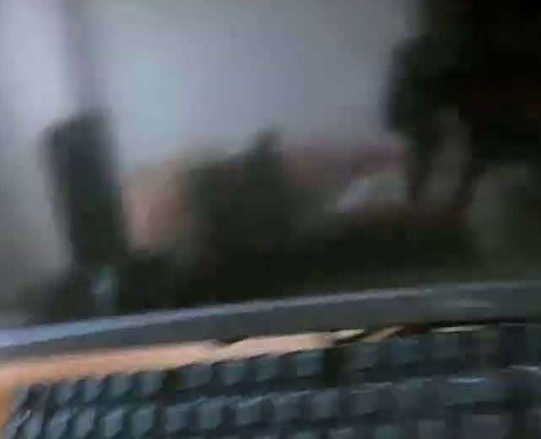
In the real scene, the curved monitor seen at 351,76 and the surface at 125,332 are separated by 5.9 inches, point to point.
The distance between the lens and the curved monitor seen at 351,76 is 8.8 inches.
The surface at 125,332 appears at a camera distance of 11.1 inches.
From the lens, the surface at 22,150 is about 10.5 inches away.
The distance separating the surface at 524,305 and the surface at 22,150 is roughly 8.7 inches.
